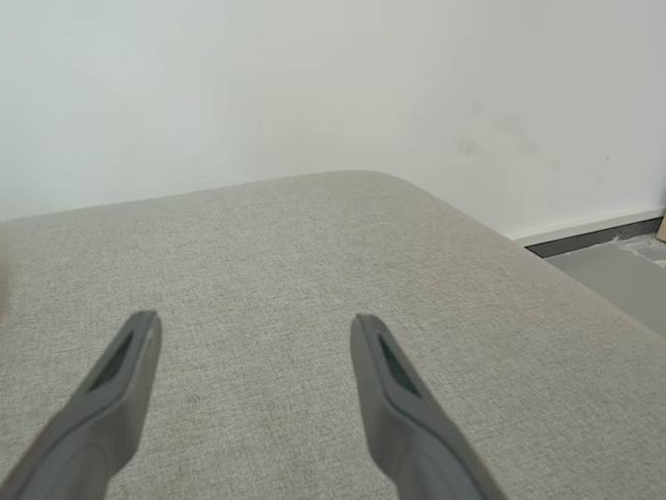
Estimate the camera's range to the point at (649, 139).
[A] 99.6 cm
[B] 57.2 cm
[A]
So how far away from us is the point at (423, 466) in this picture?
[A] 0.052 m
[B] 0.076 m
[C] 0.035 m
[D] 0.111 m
[B]
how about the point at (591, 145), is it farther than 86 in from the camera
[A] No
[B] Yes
[A]
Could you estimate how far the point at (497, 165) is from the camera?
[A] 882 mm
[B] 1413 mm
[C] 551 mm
[A]
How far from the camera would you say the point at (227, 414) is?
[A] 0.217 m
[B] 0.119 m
[A]
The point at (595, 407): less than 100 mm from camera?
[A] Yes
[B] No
[B]
